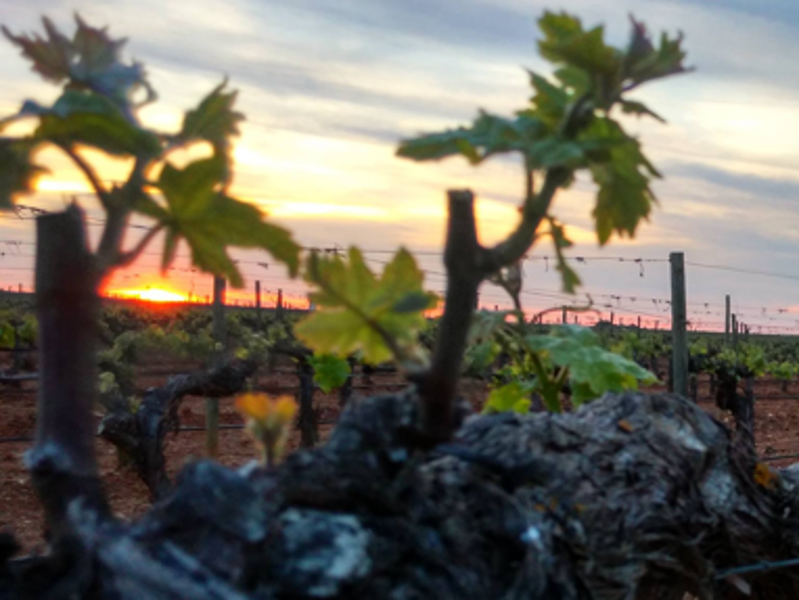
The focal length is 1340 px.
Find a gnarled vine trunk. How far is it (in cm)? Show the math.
Location: (164, 419)
Endpoints: (122, 452), (249, 360)
Size in pixels = √((249 - 122)² + (452 - 360)²) = 157 px
Physical size ≈ 33.0 cm
Depth = focal length · physical size / size in pixels = 1340 · 33.0 / 157 = 281.7 cm
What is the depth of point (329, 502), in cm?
75.7
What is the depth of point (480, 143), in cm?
74.6
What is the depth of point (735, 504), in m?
1.004
